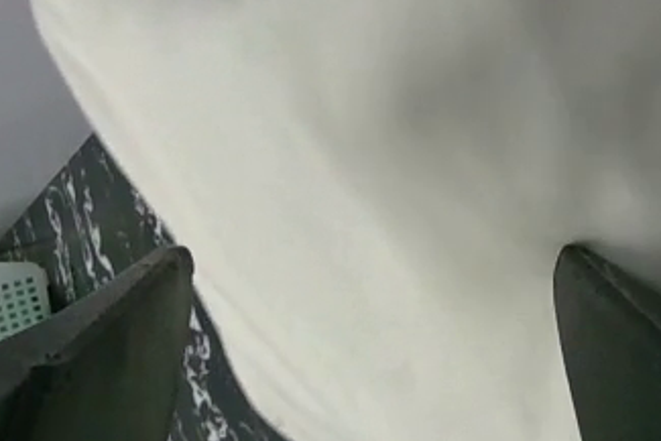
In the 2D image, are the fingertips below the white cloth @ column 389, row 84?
yes
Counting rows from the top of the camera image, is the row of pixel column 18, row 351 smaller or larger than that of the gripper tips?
larger
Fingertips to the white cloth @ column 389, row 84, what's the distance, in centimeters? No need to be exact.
roughly 3 cm
